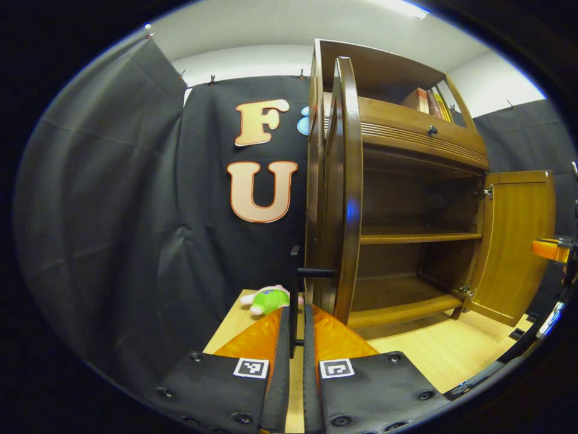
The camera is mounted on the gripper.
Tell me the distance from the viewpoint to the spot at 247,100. 0.893 m
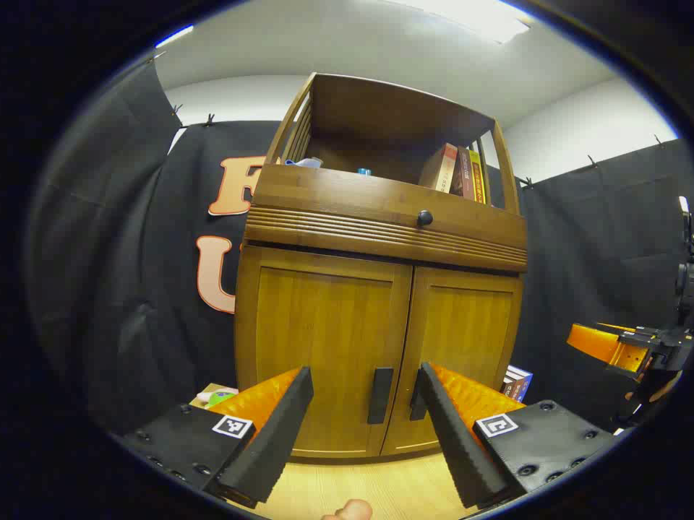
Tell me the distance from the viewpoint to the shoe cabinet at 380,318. 0.363 m
